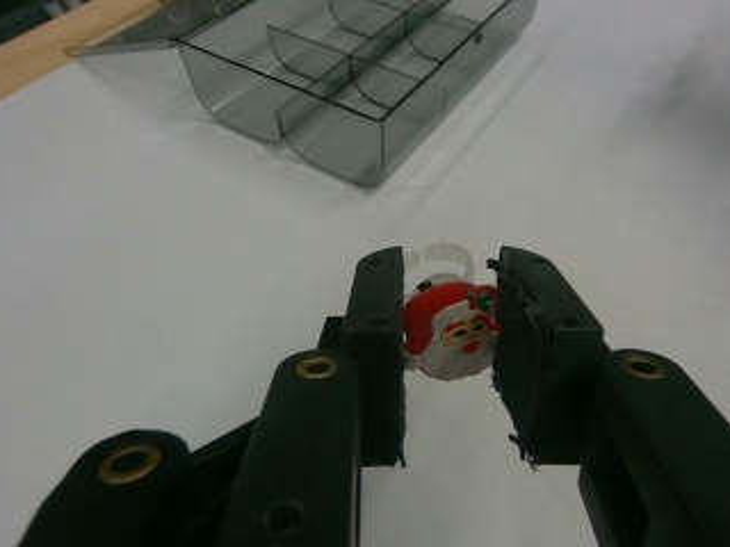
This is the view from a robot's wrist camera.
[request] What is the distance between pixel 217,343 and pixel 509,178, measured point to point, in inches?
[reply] 6.3 inches
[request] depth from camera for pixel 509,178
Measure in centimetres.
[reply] 24.8 centimetres
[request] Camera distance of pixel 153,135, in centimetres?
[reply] 27.9 centimetres
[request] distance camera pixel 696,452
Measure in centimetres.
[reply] 5.4 centimetres
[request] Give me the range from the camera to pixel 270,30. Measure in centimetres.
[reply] 29.2 centimetres
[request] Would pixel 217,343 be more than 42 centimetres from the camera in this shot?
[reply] No
